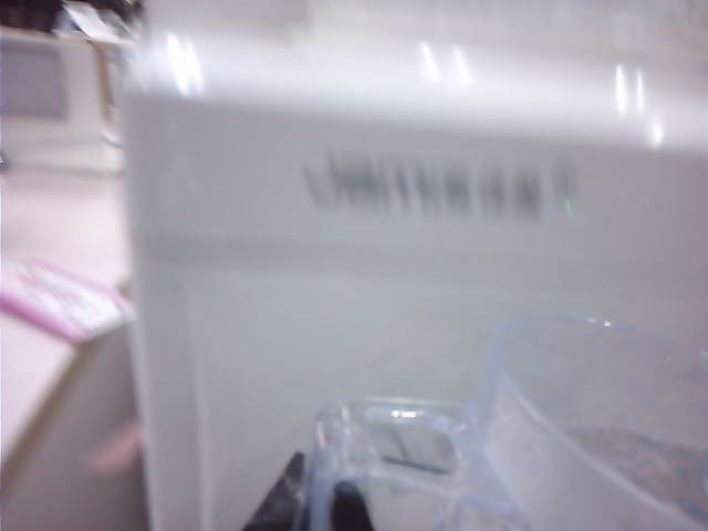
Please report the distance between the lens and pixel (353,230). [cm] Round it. Roughly 13 cm
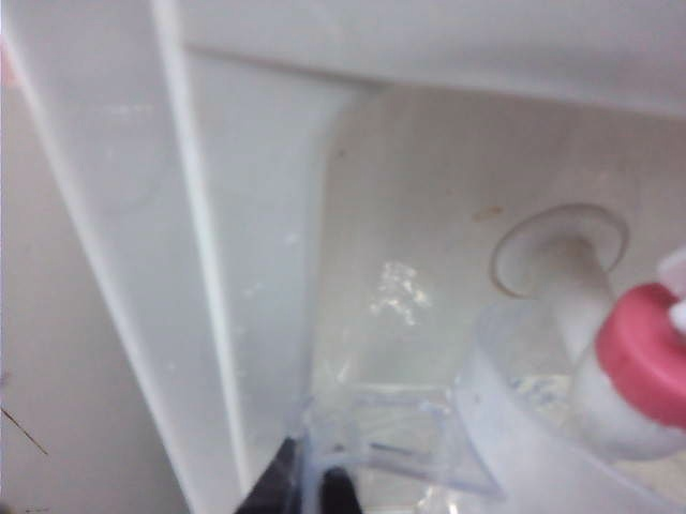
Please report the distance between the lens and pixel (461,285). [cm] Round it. Roughly 13 cm
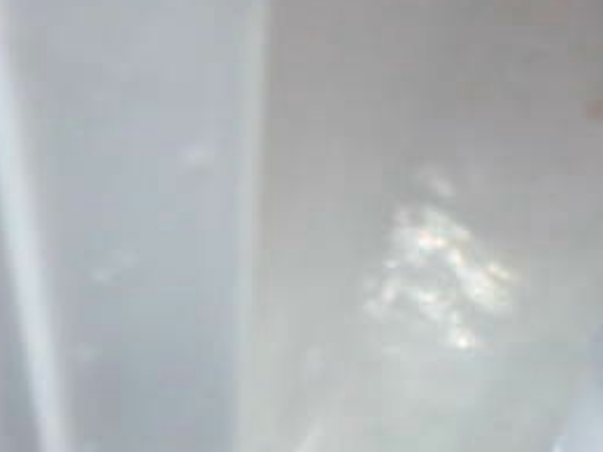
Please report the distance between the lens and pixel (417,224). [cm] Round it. Roughly 14 cm
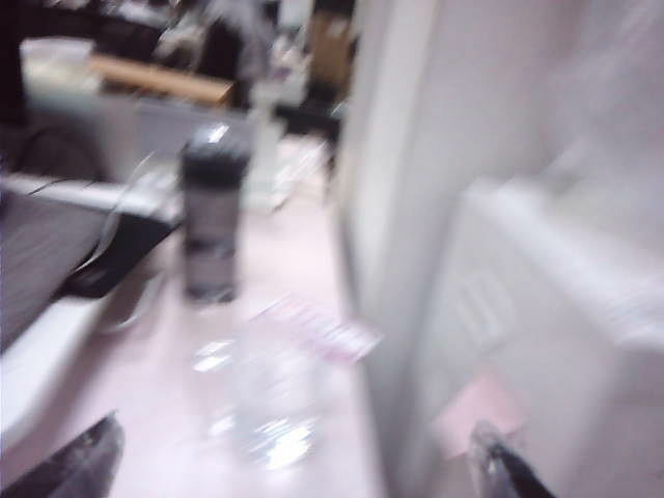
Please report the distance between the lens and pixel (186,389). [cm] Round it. Roughly 47 cm
